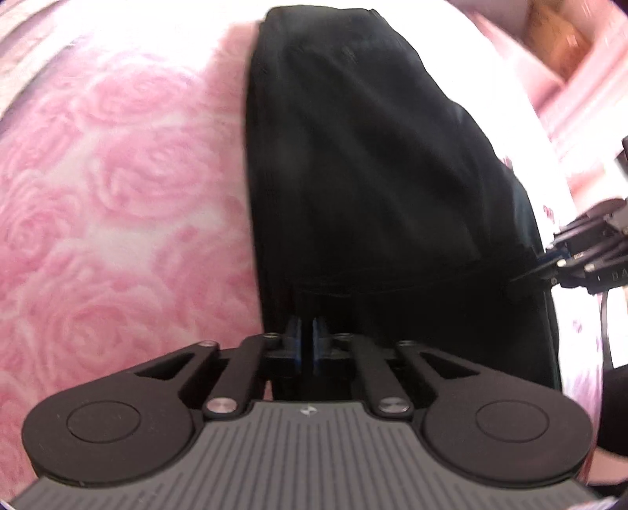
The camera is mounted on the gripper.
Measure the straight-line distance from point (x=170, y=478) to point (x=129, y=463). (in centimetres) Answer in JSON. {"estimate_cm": 1.0}
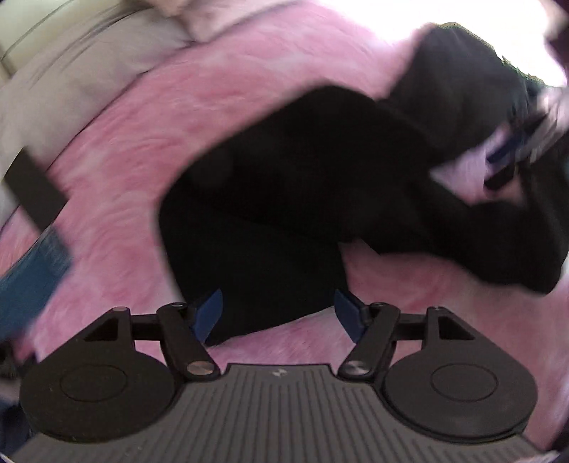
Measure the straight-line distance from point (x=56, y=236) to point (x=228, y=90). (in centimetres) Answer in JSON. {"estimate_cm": 32.7}
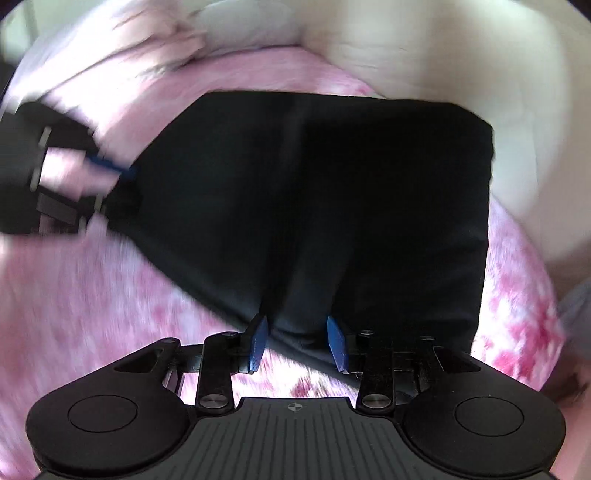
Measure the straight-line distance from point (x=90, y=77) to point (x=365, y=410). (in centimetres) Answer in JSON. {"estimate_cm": 76.6}
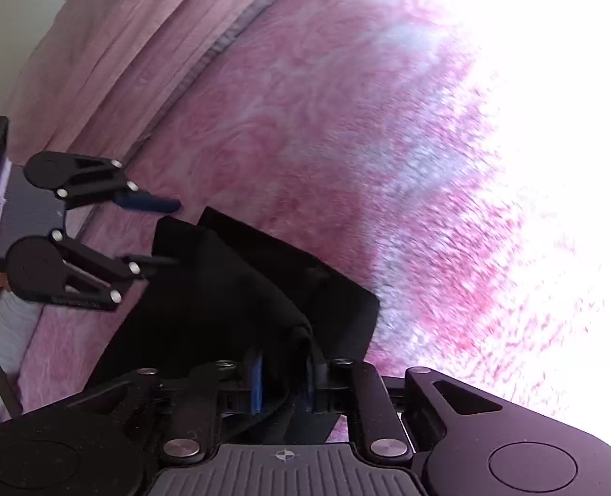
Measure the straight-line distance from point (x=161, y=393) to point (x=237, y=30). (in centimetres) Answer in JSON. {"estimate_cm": 41.4}
